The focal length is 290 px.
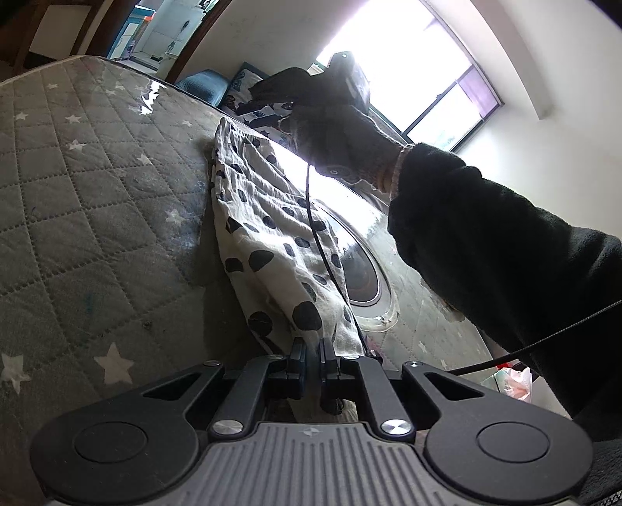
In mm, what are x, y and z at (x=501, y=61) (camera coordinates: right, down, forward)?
(1912, -2142, 1822)

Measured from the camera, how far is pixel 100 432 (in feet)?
0.156

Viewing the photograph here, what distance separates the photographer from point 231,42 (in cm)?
146.0

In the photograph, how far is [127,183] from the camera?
24.1 centimetres

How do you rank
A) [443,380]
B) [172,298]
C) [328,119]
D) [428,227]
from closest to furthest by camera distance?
1. [443,380]
2. [172,298]
3. [428,227]
4. [328,119]

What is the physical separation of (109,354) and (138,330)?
1.13 inches

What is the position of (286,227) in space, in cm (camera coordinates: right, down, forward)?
(-3.2, -6.0, 36.8)

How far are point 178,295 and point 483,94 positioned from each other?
149.75 inches

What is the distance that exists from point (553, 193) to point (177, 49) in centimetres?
452.1

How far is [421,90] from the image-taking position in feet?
8.231

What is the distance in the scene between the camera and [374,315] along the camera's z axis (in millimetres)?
392

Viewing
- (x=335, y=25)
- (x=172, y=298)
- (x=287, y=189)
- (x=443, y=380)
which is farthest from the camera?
(x=335, y=25)

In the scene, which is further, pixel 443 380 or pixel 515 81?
pixel 515 81

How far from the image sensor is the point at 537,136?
6.716ft

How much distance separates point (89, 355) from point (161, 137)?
33.1 cm

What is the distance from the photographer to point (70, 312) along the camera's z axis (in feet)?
0.445

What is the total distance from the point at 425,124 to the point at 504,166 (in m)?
1.018

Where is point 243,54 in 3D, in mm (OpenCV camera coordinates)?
(-468, -1522, 1542)

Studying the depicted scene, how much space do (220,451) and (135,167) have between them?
1.042ft

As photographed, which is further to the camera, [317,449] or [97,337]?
[97,337]

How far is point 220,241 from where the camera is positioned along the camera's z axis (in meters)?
0.267

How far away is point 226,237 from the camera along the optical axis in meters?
0.264

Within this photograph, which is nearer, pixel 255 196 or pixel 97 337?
pixel 97 337
